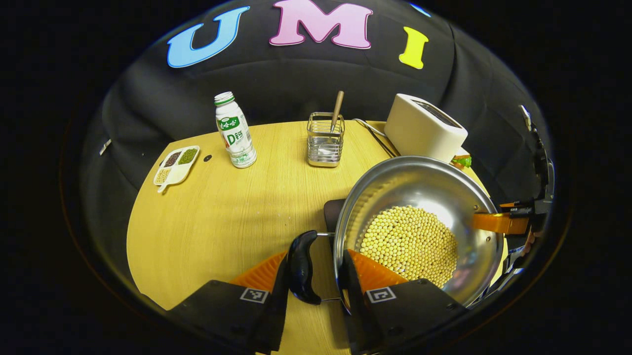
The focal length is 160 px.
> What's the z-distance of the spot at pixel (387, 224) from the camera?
0.211 m from the camera.
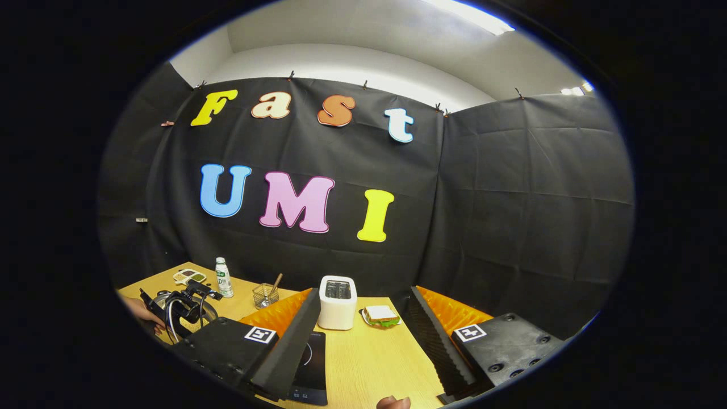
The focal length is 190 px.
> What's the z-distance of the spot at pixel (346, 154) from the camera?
0.986 m from the camera.
